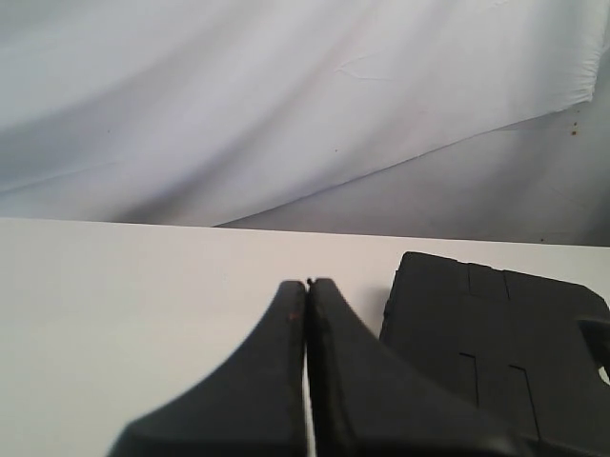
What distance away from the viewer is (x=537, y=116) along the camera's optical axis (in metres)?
0.95

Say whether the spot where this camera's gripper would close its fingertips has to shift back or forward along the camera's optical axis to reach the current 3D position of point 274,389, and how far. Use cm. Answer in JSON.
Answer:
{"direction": "back", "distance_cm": 5.2}

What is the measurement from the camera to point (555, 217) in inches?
41.32

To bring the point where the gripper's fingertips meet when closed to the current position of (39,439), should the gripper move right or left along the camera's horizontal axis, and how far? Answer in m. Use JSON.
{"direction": "left", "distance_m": 0.193}

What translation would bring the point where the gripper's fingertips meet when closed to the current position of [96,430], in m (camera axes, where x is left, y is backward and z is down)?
(0.156, -0.235, 0.136)

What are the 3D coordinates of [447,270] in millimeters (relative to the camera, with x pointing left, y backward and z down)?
(-159, -519, 70)

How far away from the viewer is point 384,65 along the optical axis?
895 millimetres

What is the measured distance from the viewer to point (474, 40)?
2.920 feet

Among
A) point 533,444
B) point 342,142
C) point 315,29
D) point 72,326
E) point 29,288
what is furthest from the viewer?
point 342,142

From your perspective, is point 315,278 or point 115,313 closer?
point 115,313

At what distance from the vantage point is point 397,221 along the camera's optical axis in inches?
40.70

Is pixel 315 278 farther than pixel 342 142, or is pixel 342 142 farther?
pixel 342 142

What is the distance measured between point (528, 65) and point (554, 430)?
77.7 cm

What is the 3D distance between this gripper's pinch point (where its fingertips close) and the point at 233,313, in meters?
0.40

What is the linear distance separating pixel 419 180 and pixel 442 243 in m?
0.29

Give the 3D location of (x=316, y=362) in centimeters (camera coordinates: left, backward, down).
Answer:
(-0.3, -9.6, 3.2)

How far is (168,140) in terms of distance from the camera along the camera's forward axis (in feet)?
2.96

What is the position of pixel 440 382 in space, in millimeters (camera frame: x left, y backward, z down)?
(-102, -350, 129)

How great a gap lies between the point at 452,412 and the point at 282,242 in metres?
0.62

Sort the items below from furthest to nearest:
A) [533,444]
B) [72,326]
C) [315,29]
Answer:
[315,29]
[72,326]
[533,444]

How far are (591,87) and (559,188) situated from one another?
219mm

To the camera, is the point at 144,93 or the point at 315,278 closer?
the point at 315,278

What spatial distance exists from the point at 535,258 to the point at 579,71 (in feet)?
1.39

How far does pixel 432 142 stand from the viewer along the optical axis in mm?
965

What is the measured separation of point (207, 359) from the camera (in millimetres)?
438

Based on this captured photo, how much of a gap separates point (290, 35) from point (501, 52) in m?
0.40

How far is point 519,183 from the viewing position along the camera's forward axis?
1.01 m
